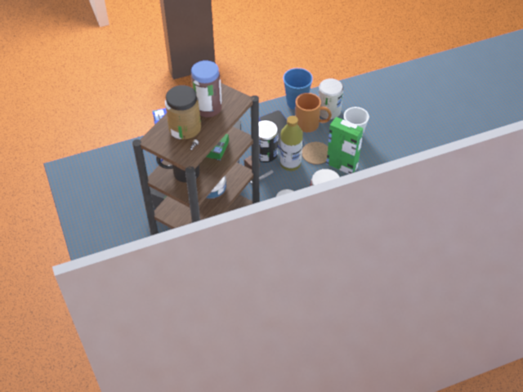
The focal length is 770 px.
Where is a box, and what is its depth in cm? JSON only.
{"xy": [344, 145], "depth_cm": 218.3}
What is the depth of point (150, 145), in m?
1.759
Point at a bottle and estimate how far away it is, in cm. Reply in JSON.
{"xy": [291, 144], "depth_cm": 217.9}
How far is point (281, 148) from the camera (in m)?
2.218
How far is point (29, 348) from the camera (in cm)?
276.9
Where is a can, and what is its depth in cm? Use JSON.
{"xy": [268, 141], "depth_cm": 221.3}
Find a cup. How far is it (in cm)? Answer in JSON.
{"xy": [297, 85], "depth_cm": 243.0}
